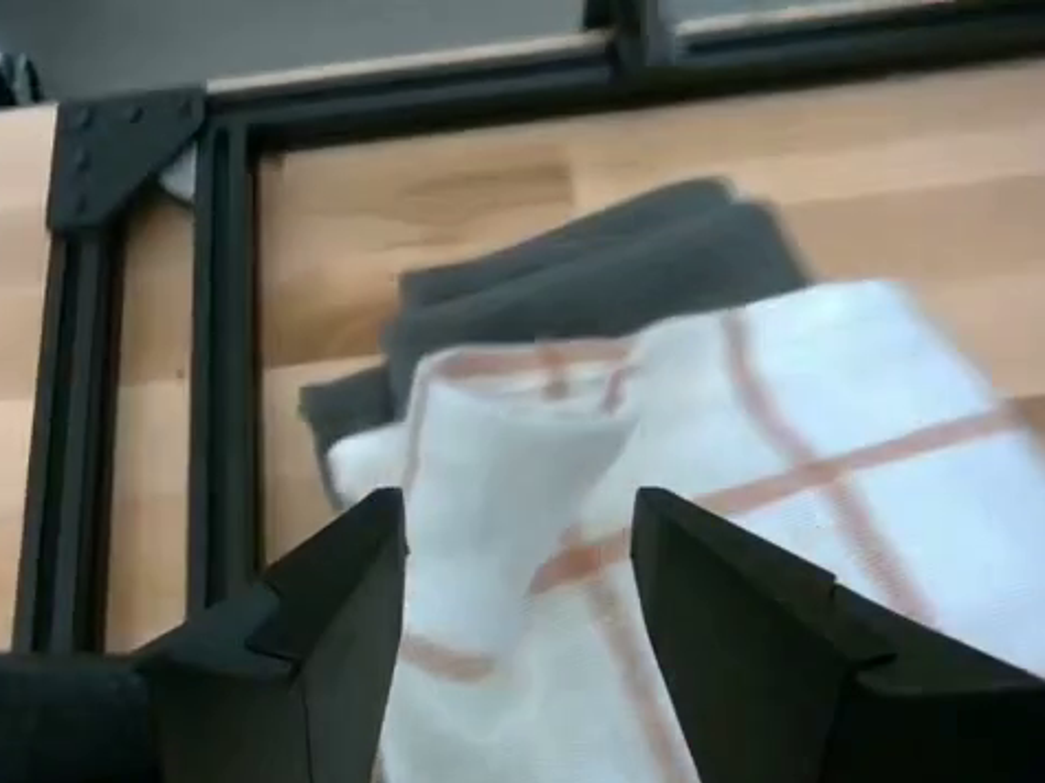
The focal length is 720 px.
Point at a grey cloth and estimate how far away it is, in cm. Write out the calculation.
Pixel: (709, 262)
Edges: (388, 365), (784, 239)
Span in pixels = sqrt((784 - 388)^2 + (365 - 239)^2) = 416 px
Real span: about 13.6 cm
Depth = focal length * real span / span in pixels = 720 * 13.6 / 416 = 23.5 cm
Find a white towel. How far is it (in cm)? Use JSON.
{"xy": [793, 407], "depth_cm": 18.1}
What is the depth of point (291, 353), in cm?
26.7
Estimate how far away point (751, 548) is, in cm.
8.1
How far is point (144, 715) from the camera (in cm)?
3.6
